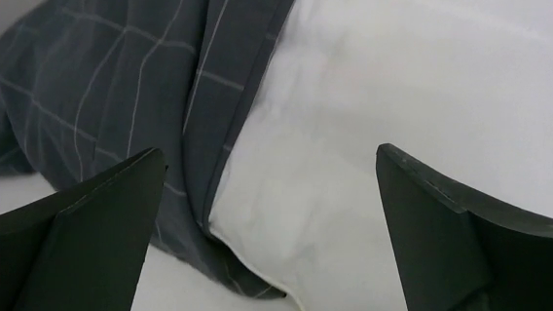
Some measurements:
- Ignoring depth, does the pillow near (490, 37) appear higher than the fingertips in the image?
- yes
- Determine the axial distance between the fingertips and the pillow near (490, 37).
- ~10.9 centimeters
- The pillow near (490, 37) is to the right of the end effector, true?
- yes
